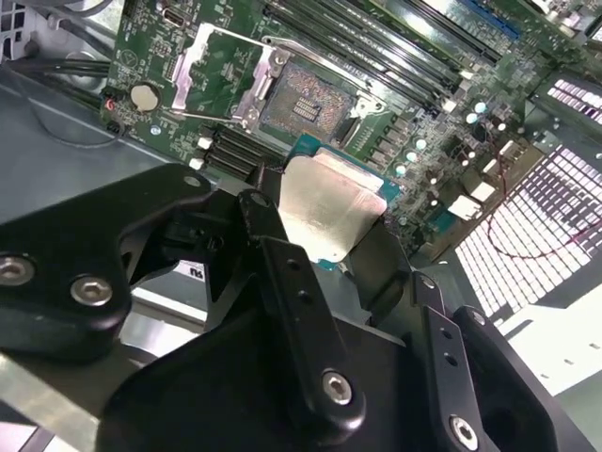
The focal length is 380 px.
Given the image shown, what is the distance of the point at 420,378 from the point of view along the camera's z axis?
79 millimetres

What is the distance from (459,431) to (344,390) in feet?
0.076

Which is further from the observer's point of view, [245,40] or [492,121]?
[492,121]

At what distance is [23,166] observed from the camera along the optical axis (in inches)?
9.11

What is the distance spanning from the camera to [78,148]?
268 mm

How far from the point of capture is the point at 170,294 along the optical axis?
0.205 meters

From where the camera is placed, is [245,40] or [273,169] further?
[245,40]

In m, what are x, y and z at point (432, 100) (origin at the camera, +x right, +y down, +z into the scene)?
(0.099, -0.092, 0.276)

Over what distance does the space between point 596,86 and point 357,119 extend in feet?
0.497

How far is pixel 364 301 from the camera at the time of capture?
134 millimetres

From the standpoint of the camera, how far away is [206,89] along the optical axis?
281 millimetres

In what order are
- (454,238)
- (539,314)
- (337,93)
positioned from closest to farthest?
(539,314) < (337,93) < (454,238)

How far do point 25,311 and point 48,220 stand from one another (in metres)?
0.021

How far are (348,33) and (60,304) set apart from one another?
25.5 centimetres

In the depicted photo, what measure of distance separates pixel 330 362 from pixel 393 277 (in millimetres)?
67

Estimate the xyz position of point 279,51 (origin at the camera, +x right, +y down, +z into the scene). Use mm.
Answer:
(-14, -121, 260)

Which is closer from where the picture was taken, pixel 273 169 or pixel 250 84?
pixel 273 169

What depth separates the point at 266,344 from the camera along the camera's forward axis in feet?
0.237

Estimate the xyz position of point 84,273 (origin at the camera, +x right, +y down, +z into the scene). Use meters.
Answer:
(-0.035, 0.008, 0.061)

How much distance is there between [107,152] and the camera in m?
0.281

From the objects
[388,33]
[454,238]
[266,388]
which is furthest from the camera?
[454,238]

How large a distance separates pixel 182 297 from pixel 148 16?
0.192 meters

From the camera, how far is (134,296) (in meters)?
0.199
